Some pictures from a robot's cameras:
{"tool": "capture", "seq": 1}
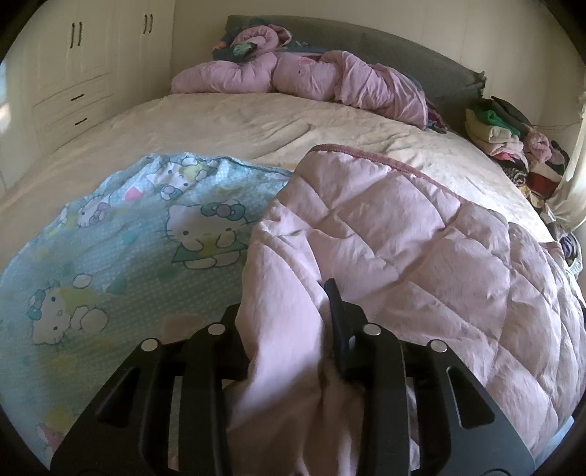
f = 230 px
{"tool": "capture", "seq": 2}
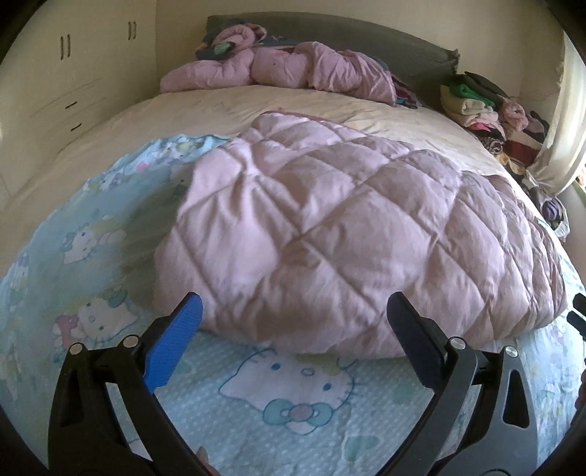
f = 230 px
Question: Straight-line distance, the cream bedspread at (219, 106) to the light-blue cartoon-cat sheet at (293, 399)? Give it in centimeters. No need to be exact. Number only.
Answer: 88

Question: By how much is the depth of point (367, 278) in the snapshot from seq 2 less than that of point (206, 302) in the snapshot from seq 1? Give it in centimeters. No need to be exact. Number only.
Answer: 4

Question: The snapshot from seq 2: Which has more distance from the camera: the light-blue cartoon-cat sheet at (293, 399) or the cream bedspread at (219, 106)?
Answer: cream bedspread

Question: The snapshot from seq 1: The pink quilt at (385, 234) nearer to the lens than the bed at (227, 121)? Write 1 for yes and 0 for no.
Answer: 1

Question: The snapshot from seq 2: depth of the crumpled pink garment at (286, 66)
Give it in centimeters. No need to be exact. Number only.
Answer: 95

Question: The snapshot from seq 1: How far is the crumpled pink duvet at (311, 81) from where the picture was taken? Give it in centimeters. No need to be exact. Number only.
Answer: 90

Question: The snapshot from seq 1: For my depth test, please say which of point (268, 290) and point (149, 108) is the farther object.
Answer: point (149, 108)

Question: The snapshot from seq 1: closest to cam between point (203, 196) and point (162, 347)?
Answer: point (162, 347)

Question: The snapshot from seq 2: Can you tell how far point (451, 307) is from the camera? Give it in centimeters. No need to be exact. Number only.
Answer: 13

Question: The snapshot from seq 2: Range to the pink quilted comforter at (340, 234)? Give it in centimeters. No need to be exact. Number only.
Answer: 15

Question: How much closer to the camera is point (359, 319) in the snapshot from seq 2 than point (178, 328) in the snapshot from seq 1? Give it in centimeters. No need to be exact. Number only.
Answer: 2

